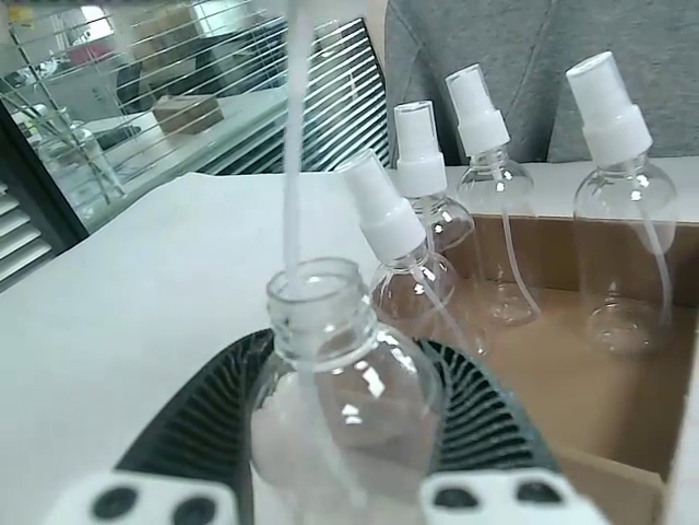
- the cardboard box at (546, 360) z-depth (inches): 10.5
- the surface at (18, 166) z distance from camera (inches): 23.6
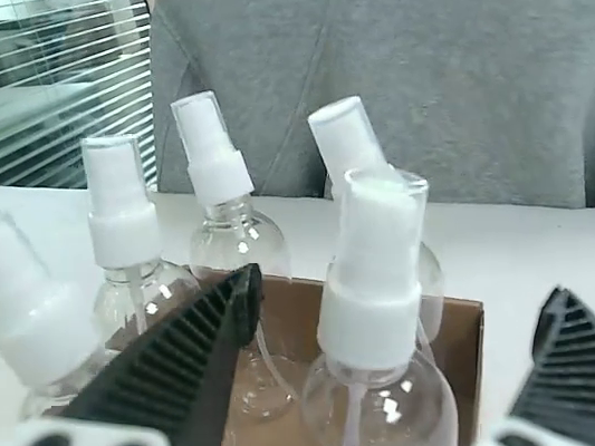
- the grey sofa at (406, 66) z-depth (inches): 13.2
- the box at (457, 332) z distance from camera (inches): 8.8
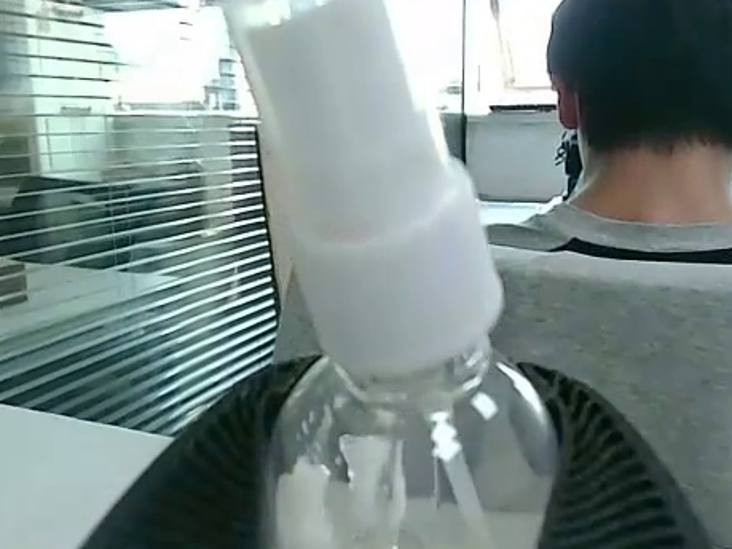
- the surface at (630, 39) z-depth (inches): 19.9
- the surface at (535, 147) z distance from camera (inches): 82.2
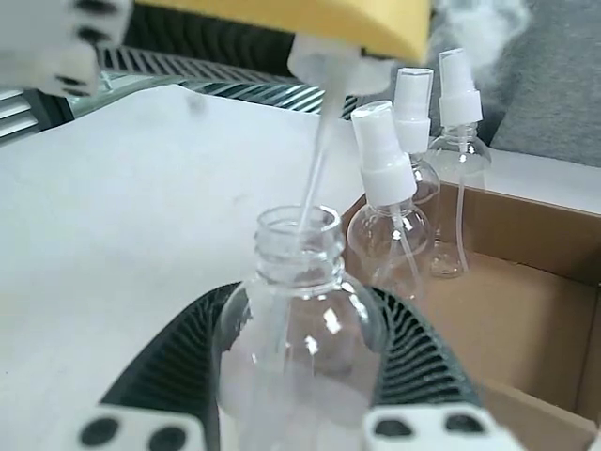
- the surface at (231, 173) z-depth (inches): 18.2
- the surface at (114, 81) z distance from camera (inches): 28.9
